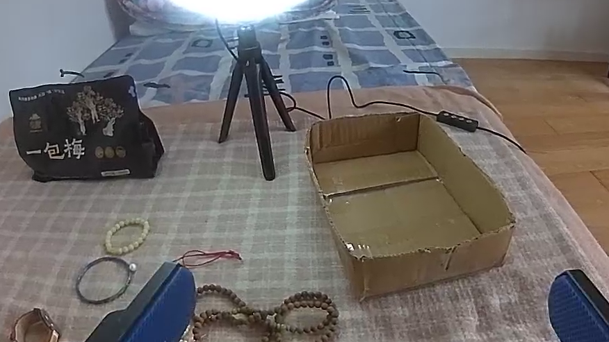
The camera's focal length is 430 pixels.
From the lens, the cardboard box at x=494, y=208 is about 17.3in away.
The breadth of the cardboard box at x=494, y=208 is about 7.3in.
